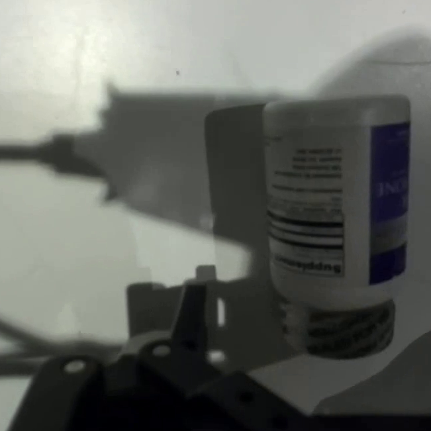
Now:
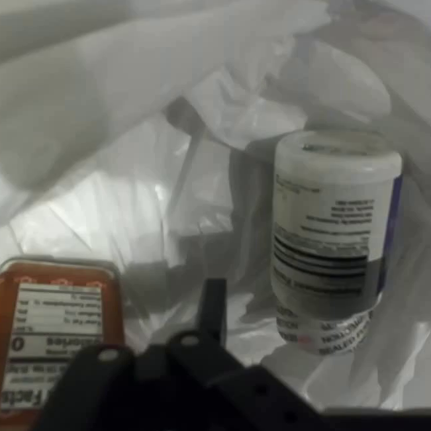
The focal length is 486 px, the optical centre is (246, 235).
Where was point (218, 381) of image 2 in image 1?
on the gripper
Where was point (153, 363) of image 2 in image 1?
on the gripper
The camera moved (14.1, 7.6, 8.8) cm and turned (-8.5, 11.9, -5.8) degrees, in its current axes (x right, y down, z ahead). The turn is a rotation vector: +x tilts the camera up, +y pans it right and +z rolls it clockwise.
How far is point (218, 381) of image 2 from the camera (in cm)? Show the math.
In image 1: it moves with the camera, so can't triangulate
Depth ≈ 9.6 cm
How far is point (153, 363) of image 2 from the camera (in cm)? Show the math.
In image 1: it moves with the camera, so can't triangulate
Depth ≈ 11.7 cm
